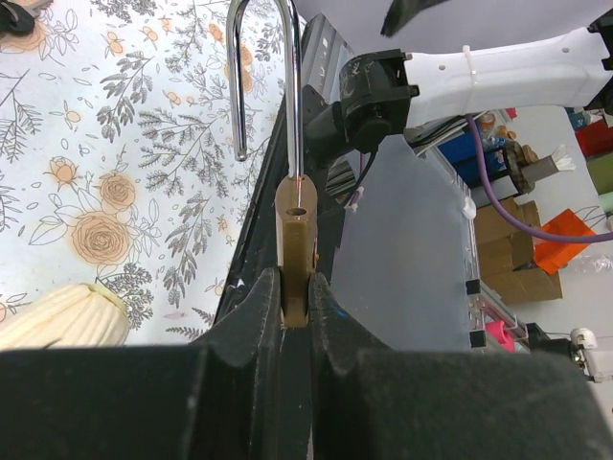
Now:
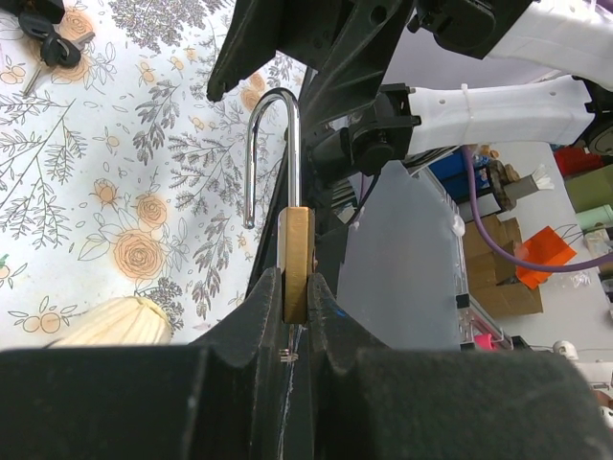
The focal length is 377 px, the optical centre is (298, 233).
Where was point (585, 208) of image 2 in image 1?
[608, 189]
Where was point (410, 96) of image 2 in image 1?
[406, 63]
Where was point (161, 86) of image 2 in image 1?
[131, 58]
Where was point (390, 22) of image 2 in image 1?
moved
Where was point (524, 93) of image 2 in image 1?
[534, 54]
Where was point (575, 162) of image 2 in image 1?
[598, 141]
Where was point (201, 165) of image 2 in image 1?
[177, 143]
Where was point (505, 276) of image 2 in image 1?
[522, 261]
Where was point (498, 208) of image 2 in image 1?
[515, 191]
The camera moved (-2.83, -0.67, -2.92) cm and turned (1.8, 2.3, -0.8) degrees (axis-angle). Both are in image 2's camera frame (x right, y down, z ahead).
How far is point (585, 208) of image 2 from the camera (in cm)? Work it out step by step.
Same point in image 1: (608, 189)
Lens distortion: small
With the camera's turn undone = (608, 189) rotated by (-1.8, -2.3, 0.8) degrees = (583, 206)
Parallax in x = 583 - 585 = -2 px, too small to triangulate
Estimated depth ~ 227.3 cm
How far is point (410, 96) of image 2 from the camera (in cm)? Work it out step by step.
Same point in image 1: (406, 63)
Lens distortion: small
With the camera's turn undone = (406, 63) rotated by (-1.8, -2.3, 0.8) degrees = (391, 80)
Parallax in x = 391 - 410 = -19 px
Pixels from centre = 391 - 298 = 93 px
Depth = (focal length * move right - pixels from centre * move ahead) / parallax = (377 * (-2.83) - 93 * (-2.92)) / (-19) = (-1066.91 - (-271.56)) / (-19) = -795.35 / (-19) = 41.9 cm
